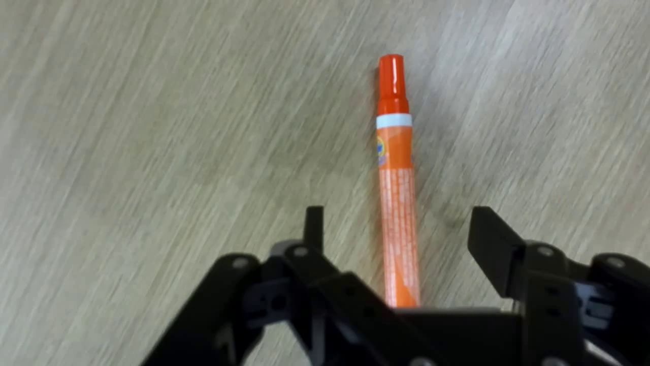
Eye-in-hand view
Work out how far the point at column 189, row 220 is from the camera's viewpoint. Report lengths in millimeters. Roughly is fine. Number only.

185

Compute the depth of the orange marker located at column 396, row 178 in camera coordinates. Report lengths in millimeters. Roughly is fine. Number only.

164

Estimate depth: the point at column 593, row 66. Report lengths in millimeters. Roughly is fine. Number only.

175

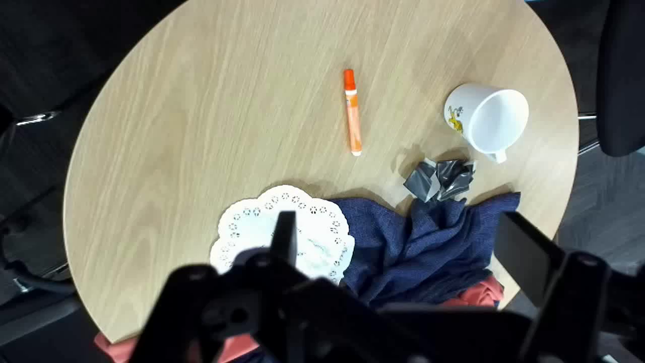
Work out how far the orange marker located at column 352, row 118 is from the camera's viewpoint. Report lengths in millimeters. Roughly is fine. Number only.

543

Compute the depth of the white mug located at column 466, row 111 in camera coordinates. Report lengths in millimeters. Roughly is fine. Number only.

523

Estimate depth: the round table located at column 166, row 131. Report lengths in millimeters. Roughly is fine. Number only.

499

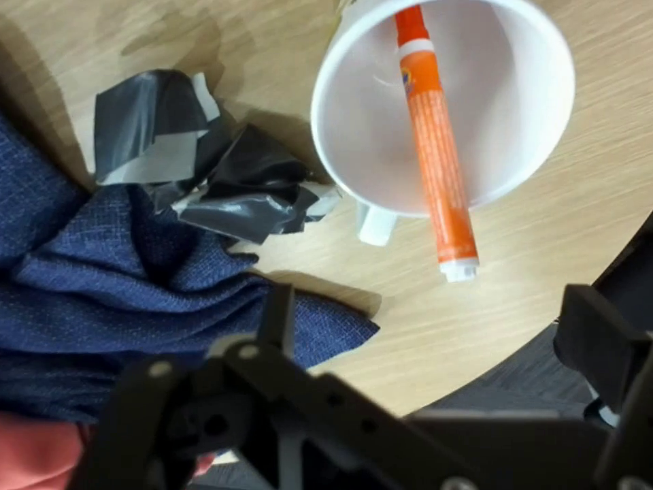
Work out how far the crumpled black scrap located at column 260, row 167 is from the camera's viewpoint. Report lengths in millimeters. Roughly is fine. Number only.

287

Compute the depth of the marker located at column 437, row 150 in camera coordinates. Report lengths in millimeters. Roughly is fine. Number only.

198

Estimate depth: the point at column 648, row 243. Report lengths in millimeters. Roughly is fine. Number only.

751

